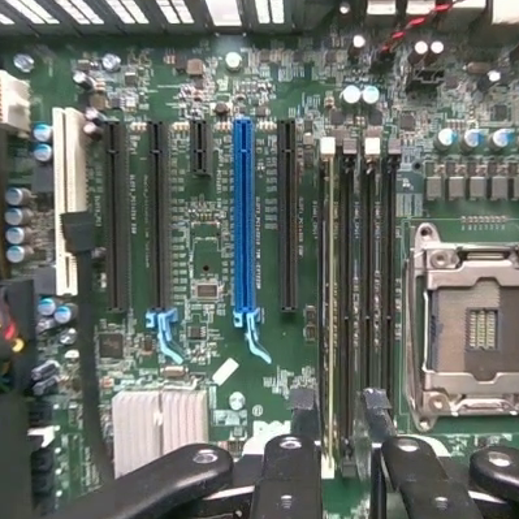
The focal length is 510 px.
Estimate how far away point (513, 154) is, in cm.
24.9
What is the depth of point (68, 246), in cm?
22.8
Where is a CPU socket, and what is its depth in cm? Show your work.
Position in the image: (479, 302)
Opposite edges: (481, 245), (481, 414)
Size in pixels = 414 - 245 = 169 px
Physical size ≈ 8.3 cm
Distance = focal length × physical size / size in pixels = 510 × 8.3 / 169 = 25.0 cm
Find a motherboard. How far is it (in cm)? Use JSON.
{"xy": [334, 213], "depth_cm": 24.7}
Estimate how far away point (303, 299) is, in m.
0.251
